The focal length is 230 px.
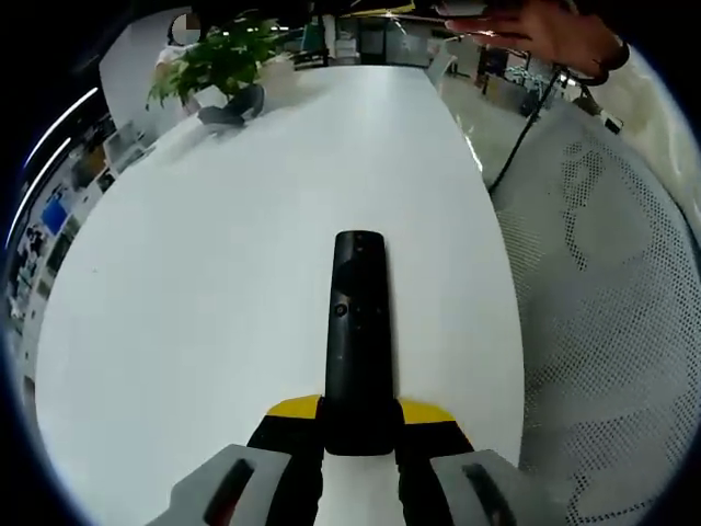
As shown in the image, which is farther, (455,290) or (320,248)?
(320,248)

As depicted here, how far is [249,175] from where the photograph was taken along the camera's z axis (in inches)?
10.08

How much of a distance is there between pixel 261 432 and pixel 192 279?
17.3 centimetres

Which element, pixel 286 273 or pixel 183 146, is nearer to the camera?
pixel 286 273

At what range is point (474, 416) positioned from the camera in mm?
118

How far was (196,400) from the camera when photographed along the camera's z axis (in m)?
0.123

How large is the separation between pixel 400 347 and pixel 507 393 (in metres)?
0.086

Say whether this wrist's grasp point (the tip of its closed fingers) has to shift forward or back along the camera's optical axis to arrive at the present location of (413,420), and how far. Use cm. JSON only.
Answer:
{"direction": "back", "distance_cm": 4.1}

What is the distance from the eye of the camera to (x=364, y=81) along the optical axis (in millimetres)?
555

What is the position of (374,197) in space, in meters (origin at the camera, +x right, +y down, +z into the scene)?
(0.012, -0.081, 0.219)

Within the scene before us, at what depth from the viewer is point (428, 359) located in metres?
0.140

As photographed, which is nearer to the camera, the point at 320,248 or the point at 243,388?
the point at 243,388

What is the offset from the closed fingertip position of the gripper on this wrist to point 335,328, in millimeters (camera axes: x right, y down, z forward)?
(-12, -24, 3)

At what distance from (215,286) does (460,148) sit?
0.357 m

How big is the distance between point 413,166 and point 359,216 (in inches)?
4.39

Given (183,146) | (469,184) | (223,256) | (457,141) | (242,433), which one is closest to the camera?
(242,433)

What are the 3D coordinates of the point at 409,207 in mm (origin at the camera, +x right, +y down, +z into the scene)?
(45, -69, 210)

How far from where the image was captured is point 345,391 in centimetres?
10.9

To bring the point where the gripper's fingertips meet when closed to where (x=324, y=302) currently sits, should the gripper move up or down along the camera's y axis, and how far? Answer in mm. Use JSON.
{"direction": "up", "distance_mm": 34}

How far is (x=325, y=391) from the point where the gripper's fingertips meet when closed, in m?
0.022

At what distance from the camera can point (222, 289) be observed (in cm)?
17.0

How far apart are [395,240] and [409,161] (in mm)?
135

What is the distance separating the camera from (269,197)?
0.227 metres

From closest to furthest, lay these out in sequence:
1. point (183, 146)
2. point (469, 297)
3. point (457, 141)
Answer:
point (469, 297) < point (457, 141) < point (183, 146)

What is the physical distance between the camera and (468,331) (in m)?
0.148

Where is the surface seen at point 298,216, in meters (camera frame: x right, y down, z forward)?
(-0.060, -0.060, 0.208)

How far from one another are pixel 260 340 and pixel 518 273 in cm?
21.7
